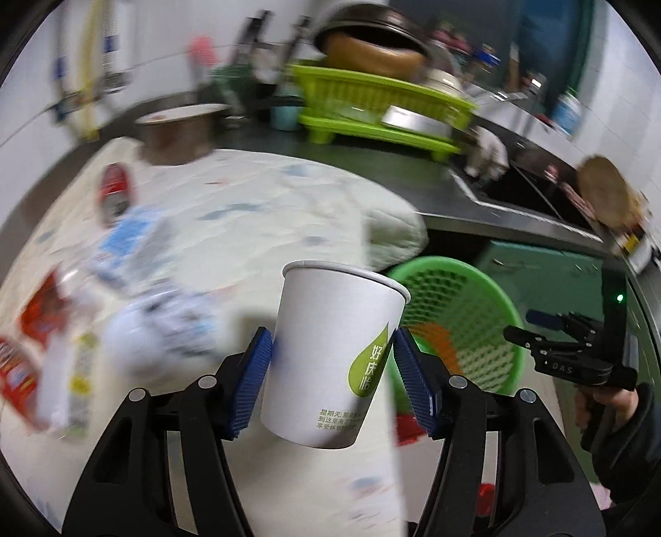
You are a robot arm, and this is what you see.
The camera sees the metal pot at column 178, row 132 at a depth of 34.4 cm.
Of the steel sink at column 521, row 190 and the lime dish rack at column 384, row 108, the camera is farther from the steel sink.
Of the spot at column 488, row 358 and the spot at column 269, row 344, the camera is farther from the spot at column 488, row 358.
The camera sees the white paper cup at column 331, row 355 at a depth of 9.8 cm.
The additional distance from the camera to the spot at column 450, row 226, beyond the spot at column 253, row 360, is 33.0 cm.
